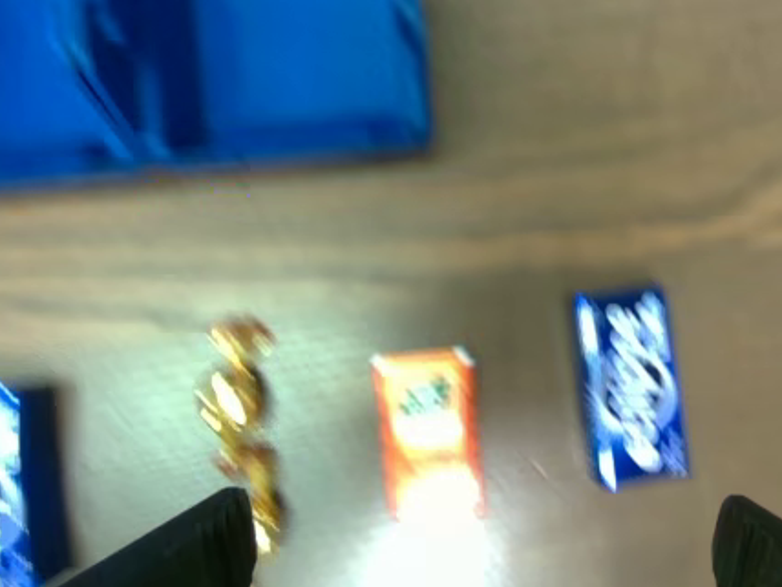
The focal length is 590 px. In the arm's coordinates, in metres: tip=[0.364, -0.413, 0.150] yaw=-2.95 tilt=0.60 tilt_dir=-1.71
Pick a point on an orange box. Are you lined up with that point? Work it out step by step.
Orange box: pixel (424, 384)
Going straight down, the gripper lands at: (418, 434)
Error right in the image ≈ 0.002 m
Error up in the image ≈ 0.019 m
Image right, in the arm's axes = (cos(yaw), sin(yaw)) = (cos(-2.95), sin(-2.95)) = (-0.982, -0.190)
Image up, in the arm's axes = (-sin(yaw), cos(yaw)) = (0.190, -0.982)
Move = error right × image right + error up × image up = 0.002 × (-0.982, -0.190) + 0.019 × (0.190, -0.982) = (0.002, -0.019) m
New position = tip + move = (0.364, -0.413) + (0.002, -0.019) = (0.366, -0.432) m
Length of the move = √(0.002² + (-0.019)²) = 0.019 m
Lined up (within 0.02 m)? 0.019 < 0.02, so yes
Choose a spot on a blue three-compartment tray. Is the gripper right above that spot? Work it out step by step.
Blue three-compartment tray: pixel (205, 52)
Going straight down, the gripper lands at: (418, 434)
Error right in the image ≈ -0.091 m
Error up in the image ≈ 0.154 m
Image right, in the arm's axes = (cos(yaw), sin(yaw)) = (cos(-2.95), sin(-2.95)) = (-0.982, -0.190)
Image up, in the arm's axes = (-sin(yaw), cos(yaw)) = (0.190, -0.982)
Move = error right × image right + error up × image up = -0.091 × (-0.982, -0.190) + 0.154 × (0.190, -0.982) = (0.119, -0.134) m
New position = tip + move = (0.364, -0.413) + (0.119, -0.134) = (0.483, -0.547) m
Length of the move = √(0.119² + (-0.134)²) = 0.179 m
Lined up (within 0.02 m)? 0.179 ≥ 0.02, so no
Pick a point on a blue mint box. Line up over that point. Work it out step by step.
Blue mint box: pixel (633, 394)
Going straight down, the gripper lands at: (418, 434)
Error right in the image ≈ 0.083 m
Error up in the image ≈ 0.018 m
Image right, in the arm's axes = (cos(yaw), sin(yaw)) = (cos(-2.95), sin(-2.95)) = (-0.982, -0.190)
Image up, in the arm's axes = (-sin(yaw), cos(yaw)) = (0.190, -0.982)
Move = error right × image right + error up × image up = 0.083 × (-0.982, -0.190) + 0.018 × (0.190, -0.982) = (-0.078, -0.033) m
New position = tip + move = (0.364, -0.413) + (-0.078, -0.033) = (0.286, -0.446) m
Length of the move = √((-0.078)² + (-0.033)²) = 0.085 m
Already lined up (within 0.02 m)? 0.085 ≥ 0.02, so no
